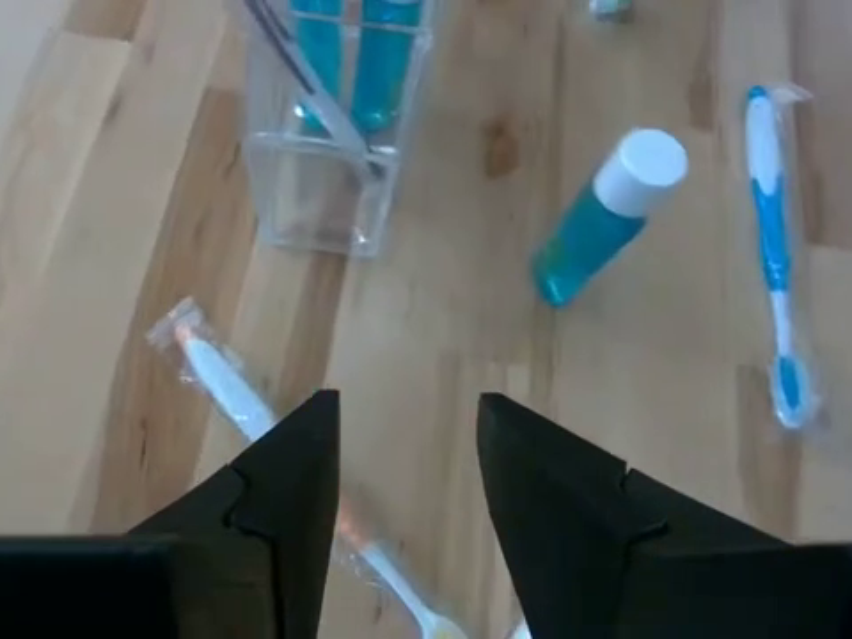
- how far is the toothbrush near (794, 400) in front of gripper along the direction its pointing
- 124 millimeters.
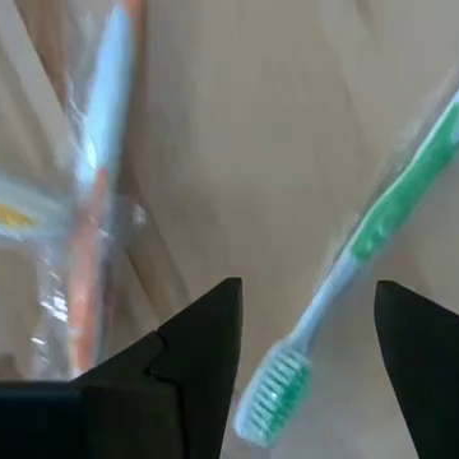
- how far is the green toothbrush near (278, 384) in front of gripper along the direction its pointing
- 19 millimeters.
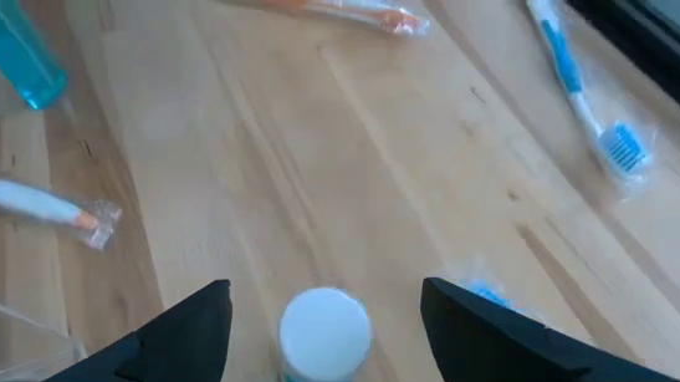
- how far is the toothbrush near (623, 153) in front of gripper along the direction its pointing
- 112 millimeters.
